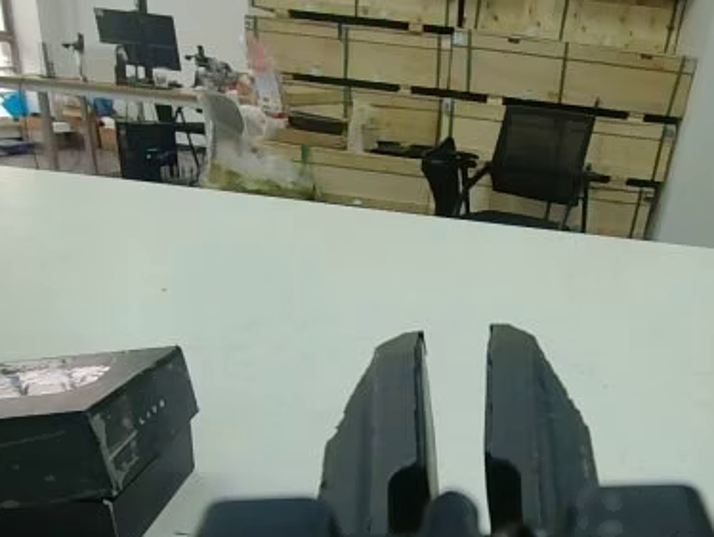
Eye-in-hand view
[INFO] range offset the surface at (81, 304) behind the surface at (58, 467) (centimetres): 21
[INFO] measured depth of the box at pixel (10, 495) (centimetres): 16
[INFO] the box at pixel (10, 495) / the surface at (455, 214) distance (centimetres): 225
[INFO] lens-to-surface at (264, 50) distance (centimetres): 308
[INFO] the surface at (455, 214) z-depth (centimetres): 234
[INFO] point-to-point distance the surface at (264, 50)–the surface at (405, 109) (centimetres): 76
